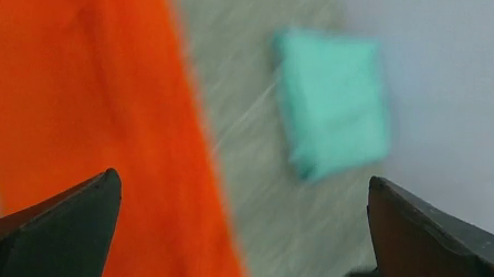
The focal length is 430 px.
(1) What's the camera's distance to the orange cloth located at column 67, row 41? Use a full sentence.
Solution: Relative to the camera, the orange cloth sits at a depth of 379mm.
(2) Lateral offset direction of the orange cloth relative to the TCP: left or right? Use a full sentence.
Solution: Relative to the end effector, the orange cloth falls on the left.
